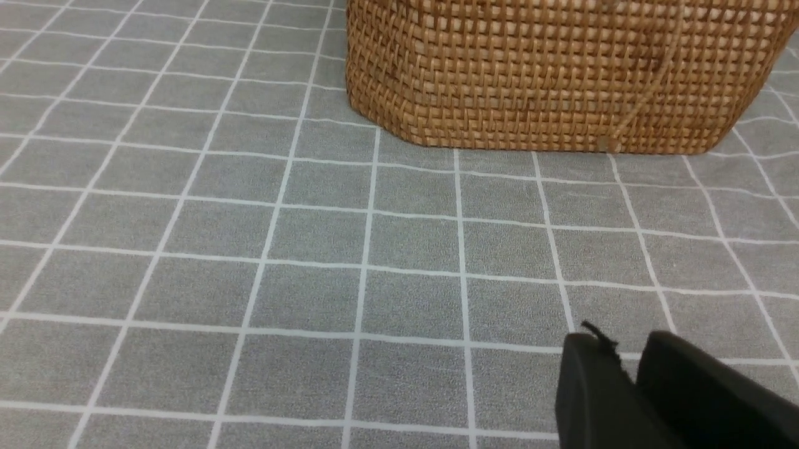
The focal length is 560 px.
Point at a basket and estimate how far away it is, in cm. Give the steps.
Position in the image: (562, 68)
Edge pixels: (346, 77), (767, 77)
Apparent span = 767 - 346 = 421 px
True span ≈ 24.2 cm
Depth = focal length × true span / apparent span = 560 × 24.2 / 421 = 32.2 cm
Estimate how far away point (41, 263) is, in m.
0.252
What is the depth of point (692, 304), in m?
0.269
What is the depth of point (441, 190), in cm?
31.0
